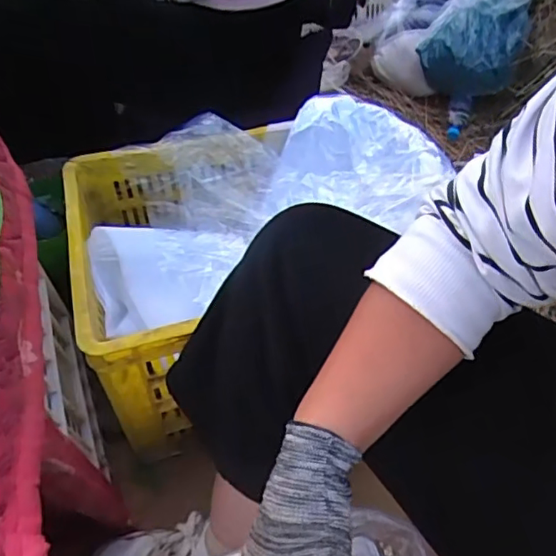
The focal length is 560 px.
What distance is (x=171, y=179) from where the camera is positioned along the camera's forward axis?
87.7 cm

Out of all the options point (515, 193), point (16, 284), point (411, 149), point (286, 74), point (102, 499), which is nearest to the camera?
point (515, 193)

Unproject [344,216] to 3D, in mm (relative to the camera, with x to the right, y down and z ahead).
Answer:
(64, -58, 525)

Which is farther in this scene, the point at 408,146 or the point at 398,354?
the point at 408,146

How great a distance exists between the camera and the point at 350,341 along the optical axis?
1.223 feet

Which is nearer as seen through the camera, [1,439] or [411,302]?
[411,302]

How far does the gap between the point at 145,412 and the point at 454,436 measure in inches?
16.77

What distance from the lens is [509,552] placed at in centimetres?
45.5

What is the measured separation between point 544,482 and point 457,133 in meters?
1.064

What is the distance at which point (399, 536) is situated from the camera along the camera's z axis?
522 mm

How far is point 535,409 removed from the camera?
1.574 ft

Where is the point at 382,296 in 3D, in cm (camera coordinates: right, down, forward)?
(7.1, 1.3, 37.8)

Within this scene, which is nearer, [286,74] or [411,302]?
[411,302]

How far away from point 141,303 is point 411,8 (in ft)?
3.507

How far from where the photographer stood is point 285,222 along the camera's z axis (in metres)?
0.517

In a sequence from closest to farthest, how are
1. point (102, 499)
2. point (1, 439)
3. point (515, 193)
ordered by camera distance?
point (515, 193), point (1, 439), point (102, 499)

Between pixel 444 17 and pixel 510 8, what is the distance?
0.507 feet

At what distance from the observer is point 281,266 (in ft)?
1.615

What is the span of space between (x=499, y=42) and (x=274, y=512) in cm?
128.6

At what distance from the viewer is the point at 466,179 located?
0.356m

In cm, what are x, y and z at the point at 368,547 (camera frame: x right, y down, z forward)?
(8.1, 23.9, 50.6)

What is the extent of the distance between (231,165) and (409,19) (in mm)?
826

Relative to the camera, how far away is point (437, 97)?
1459 millimetres
